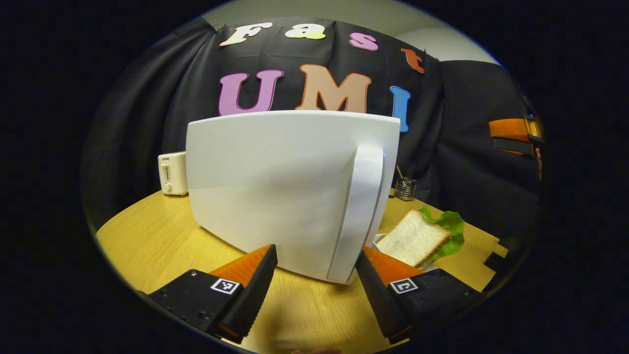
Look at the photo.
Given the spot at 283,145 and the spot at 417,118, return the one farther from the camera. The spot at 417,118
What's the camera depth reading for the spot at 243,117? 0.148m
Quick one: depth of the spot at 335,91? 0.563m
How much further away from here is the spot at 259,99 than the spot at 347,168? 0.430m
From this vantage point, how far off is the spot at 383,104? 0.621m
